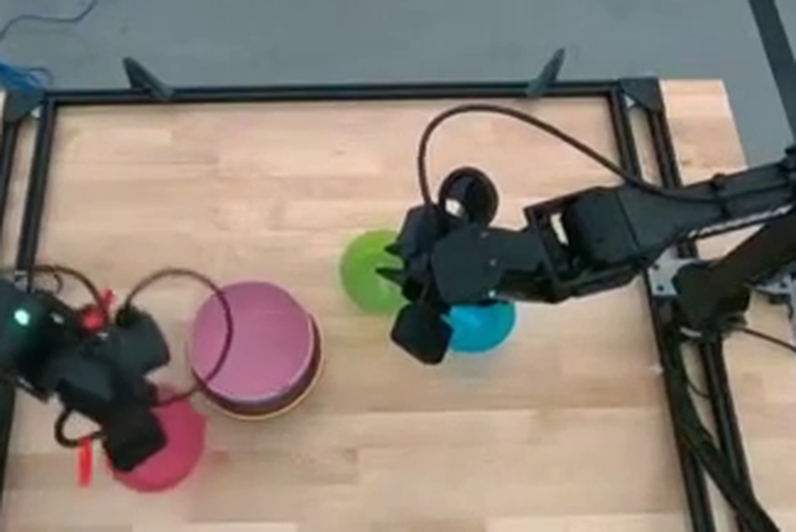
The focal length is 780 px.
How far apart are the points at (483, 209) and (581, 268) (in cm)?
16.0
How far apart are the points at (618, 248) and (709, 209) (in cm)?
8.7
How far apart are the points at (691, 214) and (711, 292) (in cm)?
31.6
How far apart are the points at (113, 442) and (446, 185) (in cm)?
42.2
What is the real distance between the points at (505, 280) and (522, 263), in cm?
2.3
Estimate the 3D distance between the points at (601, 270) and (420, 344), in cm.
17.6
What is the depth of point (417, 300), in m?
0.744
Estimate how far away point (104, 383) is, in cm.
68.0
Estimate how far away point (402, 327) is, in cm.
71.4
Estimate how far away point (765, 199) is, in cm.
62.7
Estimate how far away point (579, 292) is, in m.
0.618
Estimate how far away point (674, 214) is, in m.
0.628
